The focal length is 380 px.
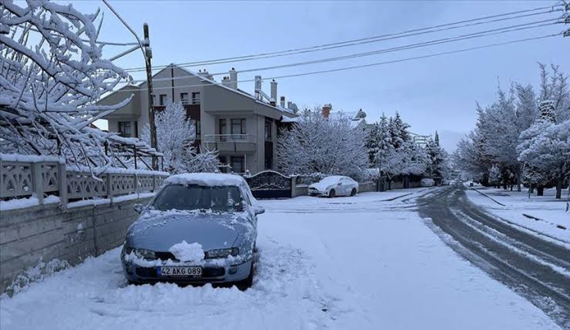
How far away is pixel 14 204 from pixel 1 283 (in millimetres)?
901

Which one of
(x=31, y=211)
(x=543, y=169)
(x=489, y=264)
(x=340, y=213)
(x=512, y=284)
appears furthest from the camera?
(x=543, y=169)

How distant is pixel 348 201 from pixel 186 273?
19.4 m

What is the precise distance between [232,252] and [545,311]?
4016 mm

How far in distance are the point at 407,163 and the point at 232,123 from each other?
23635 mm

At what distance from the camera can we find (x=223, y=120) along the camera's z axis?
117 feet

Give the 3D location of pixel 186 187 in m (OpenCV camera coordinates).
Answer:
(-1.72, 0.38, 6.70)

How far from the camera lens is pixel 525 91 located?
3216 cm

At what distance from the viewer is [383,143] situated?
45.1 meters

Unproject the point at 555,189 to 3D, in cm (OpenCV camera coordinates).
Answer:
(3102, 278, 4412)

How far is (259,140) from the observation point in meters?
35.2

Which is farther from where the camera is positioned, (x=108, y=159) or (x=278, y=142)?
(x=278, y=142)

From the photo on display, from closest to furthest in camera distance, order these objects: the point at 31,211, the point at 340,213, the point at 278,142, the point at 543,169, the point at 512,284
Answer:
the point at 31,211 → the point at 512,284 → the point at 340,213 → the point at 543,169 → the point at 278,142

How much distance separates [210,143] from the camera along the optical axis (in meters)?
35.1

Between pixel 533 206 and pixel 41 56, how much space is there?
21930mm

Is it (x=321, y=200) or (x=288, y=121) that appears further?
(x=288, y=121)

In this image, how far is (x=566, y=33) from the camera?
55.7ft

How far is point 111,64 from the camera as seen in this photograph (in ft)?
18.1

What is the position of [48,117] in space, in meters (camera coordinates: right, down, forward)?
(-3.25, -0.66, 5.29)

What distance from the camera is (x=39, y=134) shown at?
17.8 feet

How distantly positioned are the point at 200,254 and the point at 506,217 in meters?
14.3

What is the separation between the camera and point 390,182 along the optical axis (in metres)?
45.7

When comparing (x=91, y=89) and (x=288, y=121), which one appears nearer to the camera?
(x=91, y=89)
